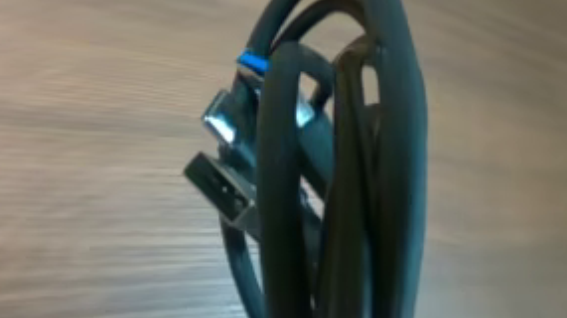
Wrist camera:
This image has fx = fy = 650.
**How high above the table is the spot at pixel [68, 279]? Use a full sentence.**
Relative to the table, the height of the spot at pixel [68, 279] is 0.0 inches.

